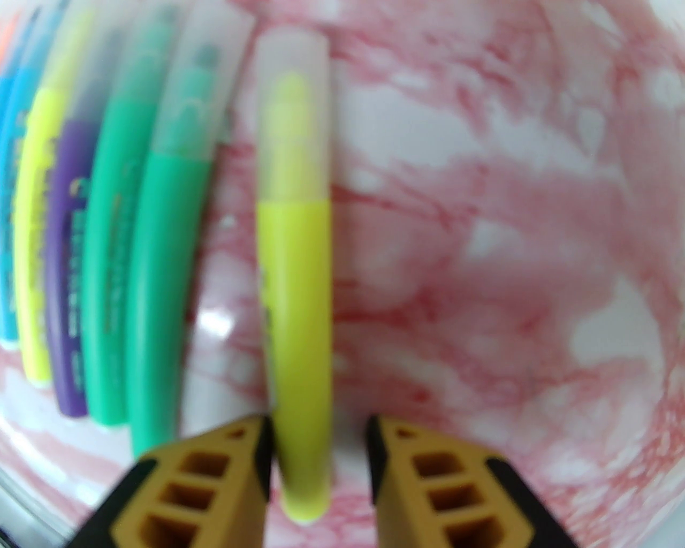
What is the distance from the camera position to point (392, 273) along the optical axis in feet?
0.268

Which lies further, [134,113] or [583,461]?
[583,461]

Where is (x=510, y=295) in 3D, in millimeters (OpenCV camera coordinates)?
(48, 9, 81)

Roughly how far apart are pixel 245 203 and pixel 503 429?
0.327 feet

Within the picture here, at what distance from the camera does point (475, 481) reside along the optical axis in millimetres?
54

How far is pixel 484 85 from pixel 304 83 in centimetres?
4.3

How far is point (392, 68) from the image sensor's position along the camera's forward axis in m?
0.071

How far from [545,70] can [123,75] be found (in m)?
0.105

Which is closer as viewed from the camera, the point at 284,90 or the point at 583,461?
the point at 284,90

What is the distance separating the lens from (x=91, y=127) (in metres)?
0.068

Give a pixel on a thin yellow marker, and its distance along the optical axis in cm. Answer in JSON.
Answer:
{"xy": [294, 321], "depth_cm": 7.0}

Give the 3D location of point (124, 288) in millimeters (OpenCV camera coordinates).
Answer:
(-47, 7, 77)

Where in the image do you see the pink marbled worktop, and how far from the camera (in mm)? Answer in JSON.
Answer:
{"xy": [481, 267], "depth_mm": 80}

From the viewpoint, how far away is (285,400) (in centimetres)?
7.5

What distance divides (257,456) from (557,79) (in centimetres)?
11.8

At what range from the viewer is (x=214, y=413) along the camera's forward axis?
95 mm

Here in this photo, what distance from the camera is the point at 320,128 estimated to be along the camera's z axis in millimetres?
65

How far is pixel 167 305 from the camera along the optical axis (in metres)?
0.076
